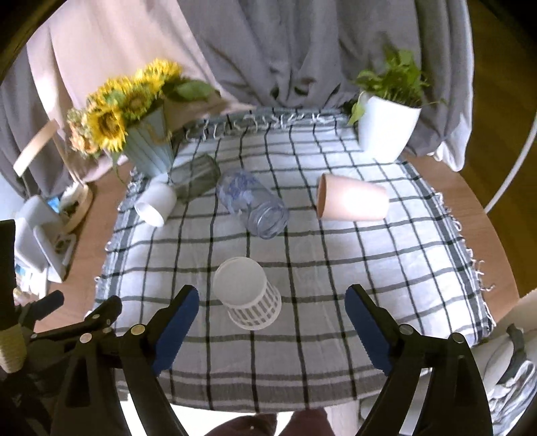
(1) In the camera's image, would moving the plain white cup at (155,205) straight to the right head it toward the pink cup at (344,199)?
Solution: Yes.
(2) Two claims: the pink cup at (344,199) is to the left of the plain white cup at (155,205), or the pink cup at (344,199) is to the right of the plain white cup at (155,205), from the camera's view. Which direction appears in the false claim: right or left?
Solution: Left.
